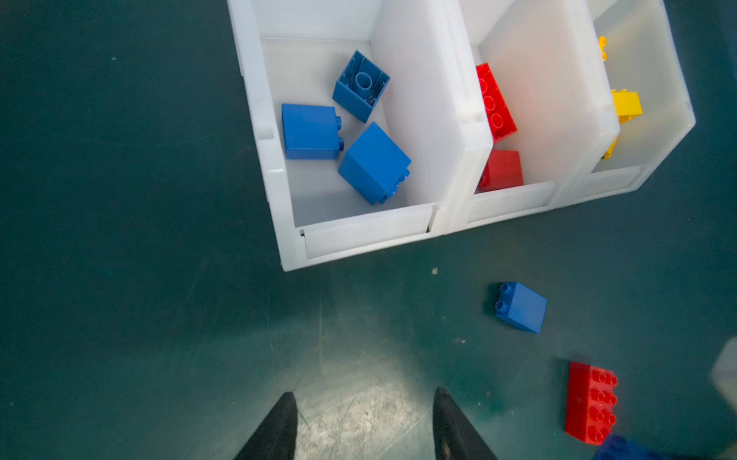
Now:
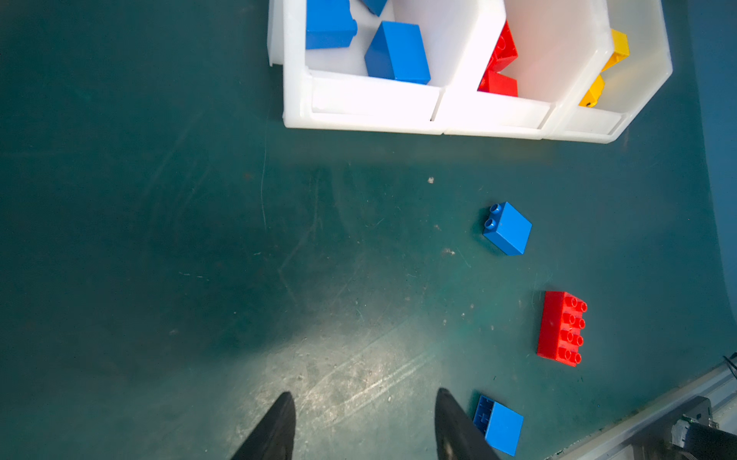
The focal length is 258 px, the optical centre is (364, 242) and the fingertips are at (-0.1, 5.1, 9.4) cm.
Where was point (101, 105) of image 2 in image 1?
[123, 276]
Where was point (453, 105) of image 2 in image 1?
[448, 214]
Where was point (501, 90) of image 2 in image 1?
[503, 168]
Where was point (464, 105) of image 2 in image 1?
[460, 210]
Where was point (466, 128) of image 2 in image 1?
[466, 226]
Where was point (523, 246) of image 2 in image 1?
[539, 324]
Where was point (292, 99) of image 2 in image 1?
[287, 255]
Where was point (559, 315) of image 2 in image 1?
[586, 392]
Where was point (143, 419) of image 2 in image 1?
out of view
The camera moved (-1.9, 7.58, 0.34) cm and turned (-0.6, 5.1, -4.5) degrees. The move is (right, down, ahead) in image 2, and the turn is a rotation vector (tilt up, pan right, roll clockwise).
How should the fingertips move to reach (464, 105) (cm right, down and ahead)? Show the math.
In image 1: (460, 210)
Lens distortion: small
Corrected for the turn = (460, 210) rotated by (0.6, -5.1, 4.5) degrees = (437, 215)
Disparity in y = 215 − 105 = 110 px
Pixels from centre = 215 − 242 = -27 px
Depth = (focal length × move down − pixels from centre × move ahead) ÷ disparity = (258 × 7.58 − (-27) × 0.34) ÷ 110 = (1955.64 − (-9.18)) ÷ 110 = 1964.82 ÷ 110 = 17.9 cm
Right of the camera ≈ 6.9 cm
Down from the camera ≈ -8.9 cm
Offset = (right, down, depth) − fingertips = (6.9, -8.9, 17.9) − (-0.1, 5.1, 9.4) = (7.0, -14.0, 8.5) cm
Between the fingers? no
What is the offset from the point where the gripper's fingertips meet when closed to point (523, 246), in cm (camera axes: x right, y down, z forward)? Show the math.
In image 1: (539, 324)
Lens distortion: small
Corrected for the turn = (539, 324) rotated by (0.6, -5.1, 4.5) degrees = (500, 329)
Disparity in y = 329 − 246 = 83 px
Pixels from centre = 329 − 242 = 87 px
Depth = (focal length × move down − pixels from centre × move ahead) ÷ disparity = (258 × 7.58 − 87 × 0.34) ÷ 83 = (1955.64 − 29.58) ÷ 83 = 1926.06 ÷ 83 = 23.2 cm
Right of the camera = (x − centre x) × depth ÷ focal length = (523 − 364) × 23.2 ÷ 258 = 14.3 cm
Down from the camera = (y − centre y) × depth ÷ focal length = (246 − 242) × 23.2 ÷ 258 = 0.4 cm
Offset = (right, down, depth) − fingertips = (14.3, 0.4, 23.2) − (-0.1, 5.1, 9.4) = (14.4, -4.7, 13.8) cm
Between the fingers? no
